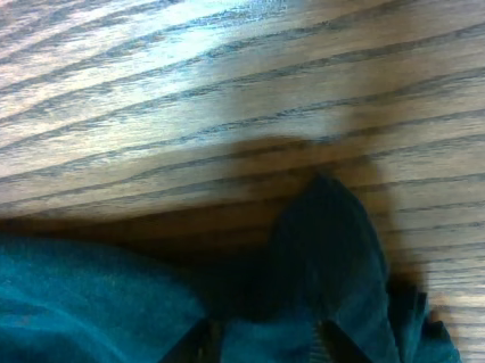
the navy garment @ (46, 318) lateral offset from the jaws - left 87 millimetres
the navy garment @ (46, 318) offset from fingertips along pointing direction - 41 millimetres
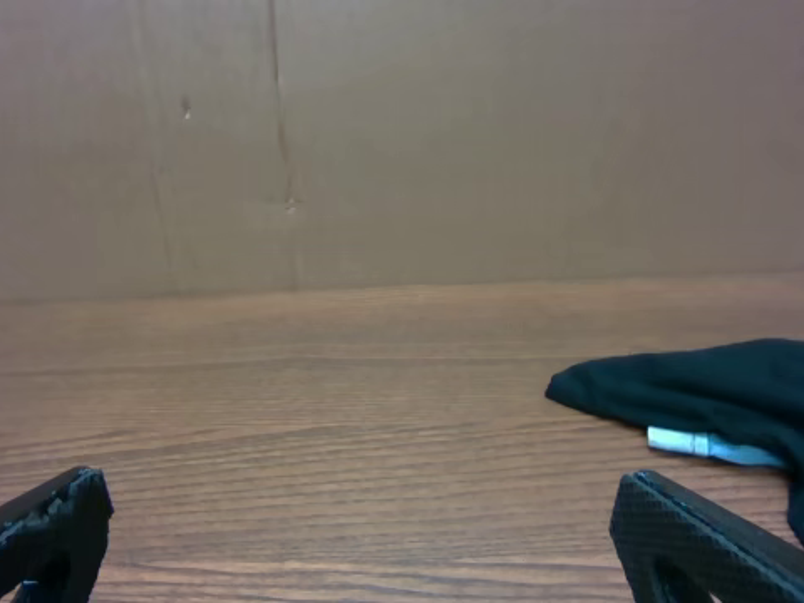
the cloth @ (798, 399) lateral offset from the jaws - right 274 millimetres
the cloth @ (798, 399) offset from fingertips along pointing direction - 212 millimetres
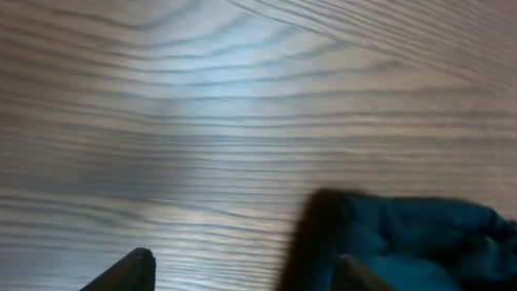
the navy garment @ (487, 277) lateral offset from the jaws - right 168 millimetres
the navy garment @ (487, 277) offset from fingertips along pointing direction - 98 millimetres
